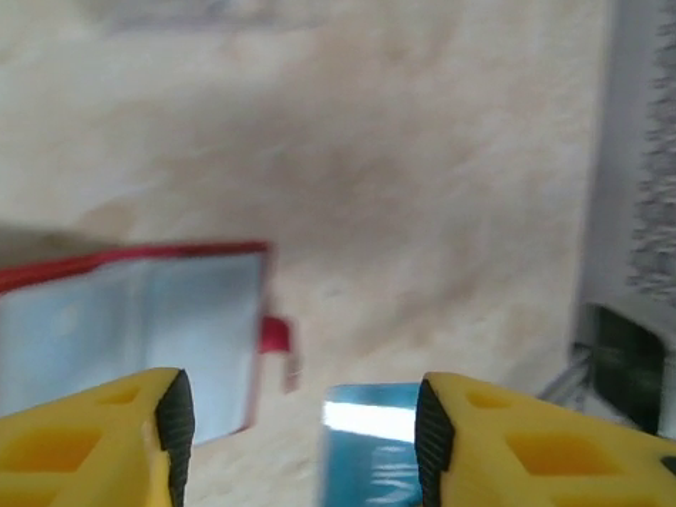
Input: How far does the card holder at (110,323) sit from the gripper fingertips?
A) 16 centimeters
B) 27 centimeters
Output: A
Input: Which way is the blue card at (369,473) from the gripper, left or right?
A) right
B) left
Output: A
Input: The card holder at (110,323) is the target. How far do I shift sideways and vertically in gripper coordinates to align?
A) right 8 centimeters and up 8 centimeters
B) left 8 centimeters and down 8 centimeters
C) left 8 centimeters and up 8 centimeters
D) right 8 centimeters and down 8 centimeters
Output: B
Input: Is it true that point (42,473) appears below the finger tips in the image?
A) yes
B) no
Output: A
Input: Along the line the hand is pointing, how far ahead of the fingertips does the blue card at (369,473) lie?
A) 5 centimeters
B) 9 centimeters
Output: A
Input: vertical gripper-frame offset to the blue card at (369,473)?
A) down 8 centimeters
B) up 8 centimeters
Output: A
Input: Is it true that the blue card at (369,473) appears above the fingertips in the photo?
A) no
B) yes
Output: A
